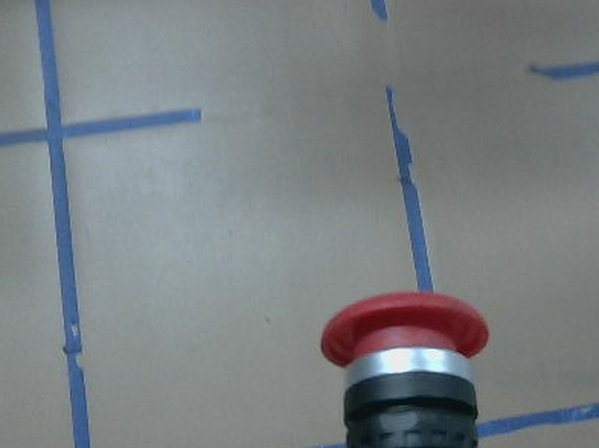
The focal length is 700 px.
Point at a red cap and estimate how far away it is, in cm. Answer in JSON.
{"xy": [397, 319], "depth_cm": 15.2}
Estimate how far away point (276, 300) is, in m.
0.476
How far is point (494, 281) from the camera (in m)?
0.483
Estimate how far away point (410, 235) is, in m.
0.486
